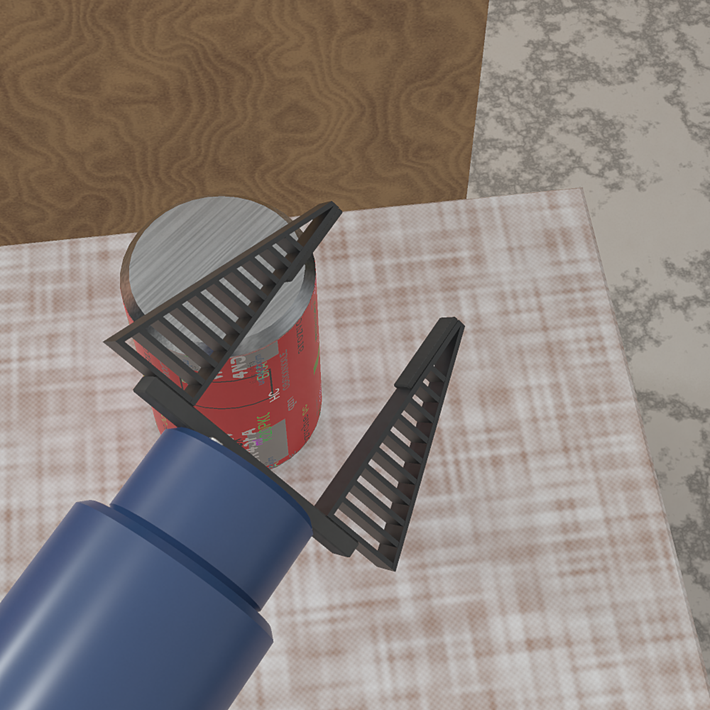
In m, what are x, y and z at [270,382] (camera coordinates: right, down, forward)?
(-0.032, 0.010, 0.532)

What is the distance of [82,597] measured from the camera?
0.381 metres

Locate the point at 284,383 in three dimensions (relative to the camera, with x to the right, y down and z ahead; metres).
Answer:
(-0.027, 0.011, 0.540)

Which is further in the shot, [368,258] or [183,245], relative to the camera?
[368,258]

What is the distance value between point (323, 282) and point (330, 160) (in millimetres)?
421

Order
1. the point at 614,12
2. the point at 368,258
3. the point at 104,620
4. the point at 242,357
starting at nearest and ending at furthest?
the point at 104,620, the point at 242,357, the point at 368,258, the point at 614,12

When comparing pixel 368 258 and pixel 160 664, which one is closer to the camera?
pixel 160 664

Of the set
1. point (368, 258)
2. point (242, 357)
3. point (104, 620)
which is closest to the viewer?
point (104, 620)

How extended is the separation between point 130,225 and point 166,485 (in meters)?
0.715

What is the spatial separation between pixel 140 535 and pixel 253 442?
0.184 m

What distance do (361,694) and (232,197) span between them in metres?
0.202

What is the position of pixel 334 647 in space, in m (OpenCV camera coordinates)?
(-0.008, 0.118, 0.560)

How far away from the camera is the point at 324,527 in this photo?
43.5 cm

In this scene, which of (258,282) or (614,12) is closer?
(258,282)

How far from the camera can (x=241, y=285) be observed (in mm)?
427

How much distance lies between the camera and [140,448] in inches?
23.82

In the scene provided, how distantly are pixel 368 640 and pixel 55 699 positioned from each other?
21.1cm

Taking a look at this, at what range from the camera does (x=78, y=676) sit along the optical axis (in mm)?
372

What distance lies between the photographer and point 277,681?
21.78 inches

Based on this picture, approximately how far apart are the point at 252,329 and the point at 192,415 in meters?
0.096

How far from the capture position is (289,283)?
1.695 ft

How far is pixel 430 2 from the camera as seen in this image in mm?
920

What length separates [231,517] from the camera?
0.398m
